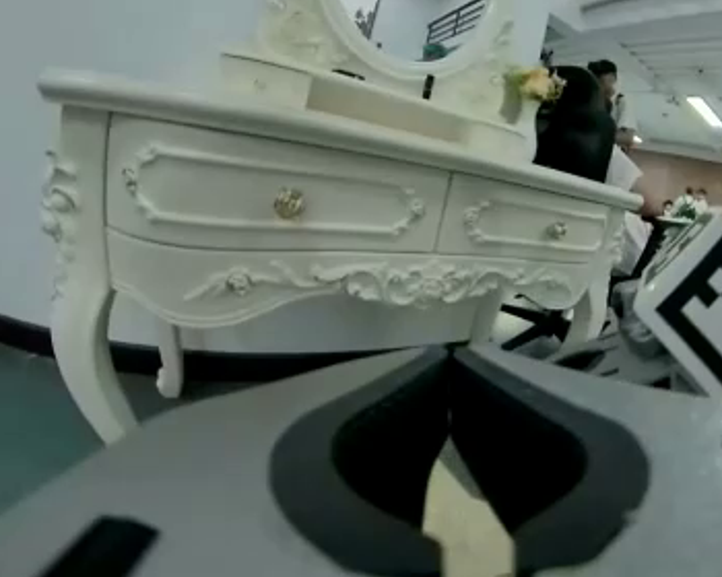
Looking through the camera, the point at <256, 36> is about 52 cm away.
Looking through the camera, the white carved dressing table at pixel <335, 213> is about 36 cm away.
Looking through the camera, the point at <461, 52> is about 61 cm away.
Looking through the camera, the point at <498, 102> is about 69 cm away.
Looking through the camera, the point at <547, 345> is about 117 cm away.
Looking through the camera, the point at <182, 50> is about 52 cm away.
